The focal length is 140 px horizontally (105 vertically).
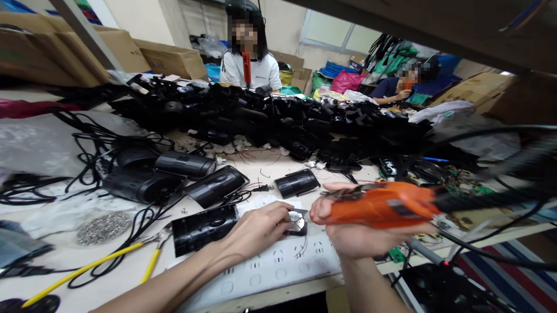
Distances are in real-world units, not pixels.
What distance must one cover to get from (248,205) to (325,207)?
9.88 inches

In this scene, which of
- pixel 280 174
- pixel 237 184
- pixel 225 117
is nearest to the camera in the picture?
pixel 237 184

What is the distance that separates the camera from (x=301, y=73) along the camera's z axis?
2.315 metres

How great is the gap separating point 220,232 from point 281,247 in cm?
13.3

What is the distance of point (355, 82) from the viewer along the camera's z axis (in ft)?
6.308

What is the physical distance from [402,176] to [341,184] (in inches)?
22.01

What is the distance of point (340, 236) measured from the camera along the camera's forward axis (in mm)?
164

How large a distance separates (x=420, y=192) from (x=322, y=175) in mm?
382

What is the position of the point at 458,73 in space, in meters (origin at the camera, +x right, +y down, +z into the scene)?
(3.135, -1.924, 2.007)

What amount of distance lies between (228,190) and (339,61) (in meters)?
3.336

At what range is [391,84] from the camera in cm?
114.3

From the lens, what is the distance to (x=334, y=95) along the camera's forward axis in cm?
128.4

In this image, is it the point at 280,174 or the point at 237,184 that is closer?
the point at 237,184

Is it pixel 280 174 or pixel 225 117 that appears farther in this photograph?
pixel 225 117

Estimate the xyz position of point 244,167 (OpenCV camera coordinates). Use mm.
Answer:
(-104, 46, 458)

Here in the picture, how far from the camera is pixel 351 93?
1149 mm

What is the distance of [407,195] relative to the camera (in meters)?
0.092

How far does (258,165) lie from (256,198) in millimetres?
140

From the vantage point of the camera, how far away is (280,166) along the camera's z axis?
479 mm

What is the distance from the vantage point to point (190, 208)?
350 millimetres

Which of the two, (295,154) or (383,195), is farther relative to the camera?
(295,154)

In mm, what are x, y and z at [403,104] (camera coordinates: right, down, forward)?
(1091, -604, 1076)

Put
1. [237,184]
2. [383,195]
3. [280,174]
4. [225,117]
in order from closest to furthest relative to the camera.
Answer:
[383,195] < [237,184] < [280,174] < [225,117]
